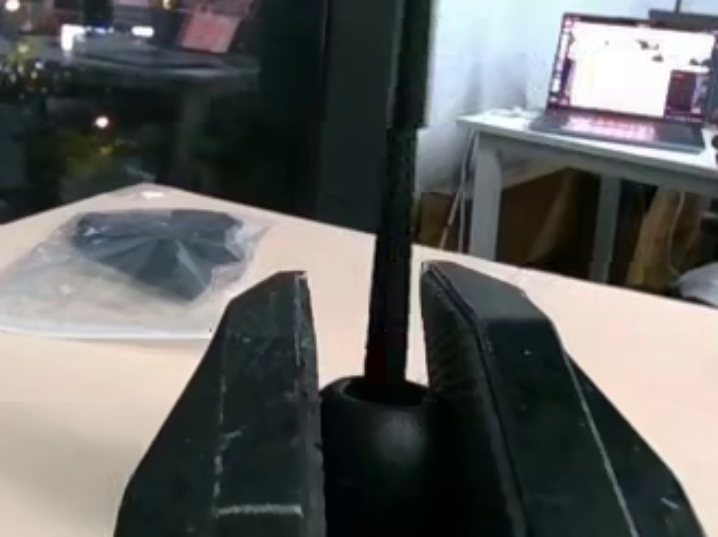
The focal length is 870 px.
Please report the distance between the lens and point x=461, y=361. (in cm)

8 centimetres.

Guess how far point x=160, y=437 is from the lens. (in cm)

7 centimetres.

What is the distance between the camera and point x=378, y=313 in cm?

10 centimetres.

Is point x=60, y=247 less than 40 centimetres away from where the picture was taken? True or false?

False.

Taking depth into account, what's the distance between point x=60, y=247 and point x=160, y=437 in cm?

61 centimetres.

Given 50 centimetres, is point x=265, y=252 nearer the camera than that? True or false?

False.

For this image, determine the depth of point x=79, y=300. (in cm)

56 centimetres.

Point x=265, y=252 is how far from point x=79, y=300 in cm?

17 centimetres.

